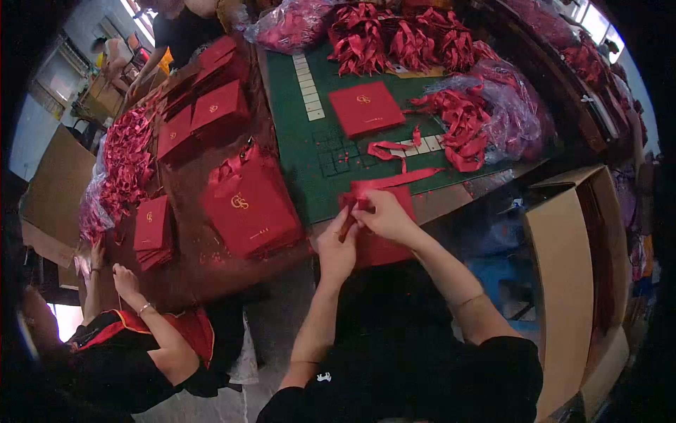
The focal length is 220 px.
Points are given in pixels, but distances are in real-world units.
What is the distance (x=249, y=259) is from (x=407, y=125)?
457 millimetres

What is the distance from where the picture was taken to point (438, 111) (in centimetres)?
44.9

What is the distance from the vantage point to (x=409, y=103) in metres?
0.459

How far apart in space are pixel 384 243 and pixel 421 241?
0.069m

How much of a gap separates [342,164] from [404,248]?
0.208 meters

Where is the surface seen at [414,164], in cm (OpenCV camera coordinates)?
(16.1, -10.1, 42.7)

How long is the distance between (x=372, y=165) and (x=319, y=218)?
15.3 centimetres

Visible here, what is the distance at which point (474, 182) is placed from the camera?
0.406 m

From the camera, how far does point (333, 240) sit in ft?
1.119

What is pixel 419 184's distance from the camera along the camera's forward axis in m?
0.414

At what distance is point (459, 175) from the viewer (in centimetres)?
41.0

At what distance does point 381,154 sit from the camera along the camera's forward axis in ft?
1.417

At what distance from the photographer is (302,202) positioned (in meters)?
0.431

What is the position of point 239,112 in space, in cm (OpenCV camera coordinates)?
(-26.4, -26.9, 49.6)

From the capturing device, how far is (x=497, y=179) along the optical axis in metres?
0.405

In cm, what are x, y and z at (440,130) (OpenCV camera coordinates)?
(24.1, -19.2, 44.1)
